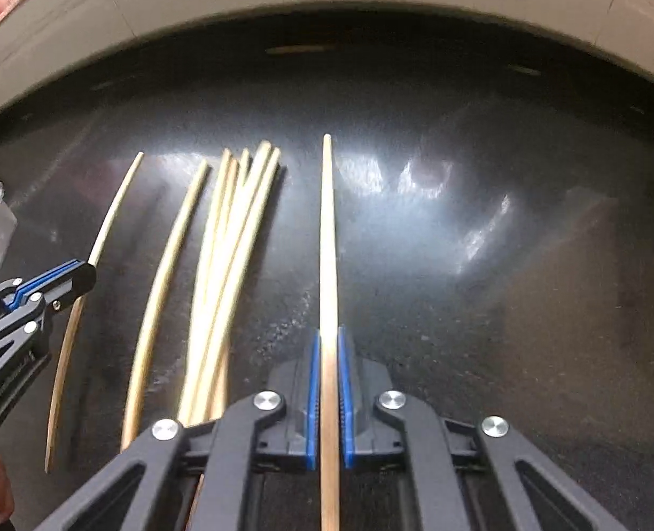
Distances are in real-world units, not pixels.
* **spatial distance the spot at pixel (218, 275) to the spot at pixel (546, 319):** 17 cm
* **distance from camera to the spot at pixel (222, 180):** 19 cm
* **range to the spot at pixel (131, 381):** 16 cm
